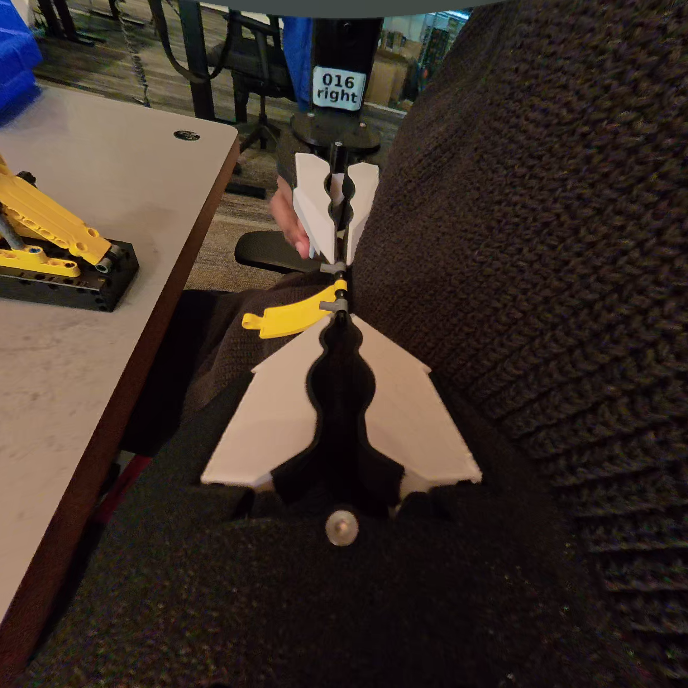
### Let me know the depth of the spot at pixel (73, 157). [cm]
33

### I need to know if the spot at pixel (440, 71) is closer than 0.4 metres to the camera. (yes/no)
yes

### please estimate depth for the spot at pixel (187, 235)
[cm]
29

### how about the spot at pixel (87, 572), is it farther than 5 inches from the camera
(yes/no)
no

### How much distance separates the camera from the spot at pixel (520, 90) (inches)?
4

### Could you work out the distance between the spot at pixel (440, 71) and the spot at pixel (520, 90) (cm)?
11

